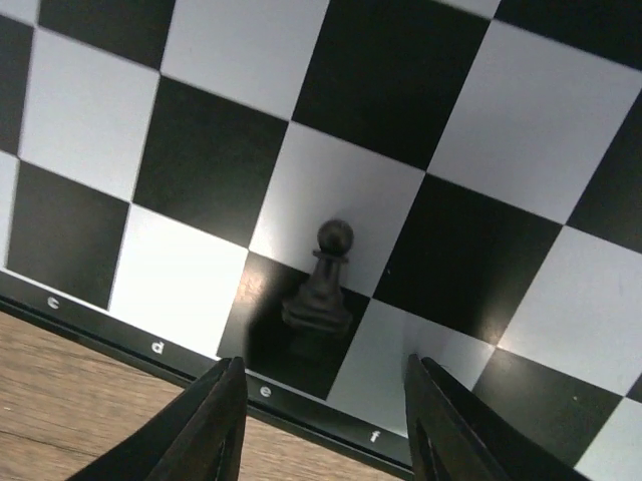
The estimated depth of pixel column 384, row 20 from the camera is 0.078 m.
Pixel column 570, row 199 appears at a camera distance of 0.082 m.
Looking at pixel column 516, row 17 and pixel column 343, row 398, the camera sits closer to pixel column 516, row 17.
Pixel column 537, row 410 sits 0.094 m from the camera.
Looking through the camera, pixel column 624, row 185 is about 0.080 m away.
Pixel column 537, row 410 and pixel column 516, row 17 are 0.088 m apart.
